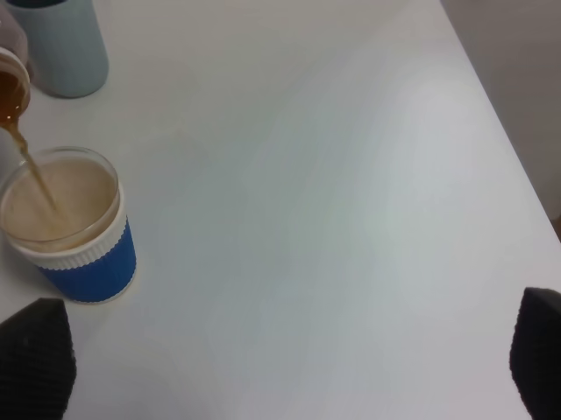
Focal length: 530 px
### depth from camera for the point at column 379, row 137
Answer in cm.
50.1 cm

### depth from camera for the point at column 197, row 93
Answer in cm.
52.0 cm

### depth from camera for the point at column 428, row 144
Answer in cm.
50.0 cm

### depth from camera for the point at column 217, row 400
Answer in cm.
33.6 cm

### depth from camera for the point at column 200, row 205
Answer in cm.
43.4 cm

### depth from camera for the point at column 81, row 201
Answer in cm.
32.9 cm

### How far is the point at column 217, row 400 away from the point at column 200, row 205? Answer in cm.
16.0 cm

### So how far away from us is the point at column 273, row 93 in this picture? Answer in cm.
53.0 cm

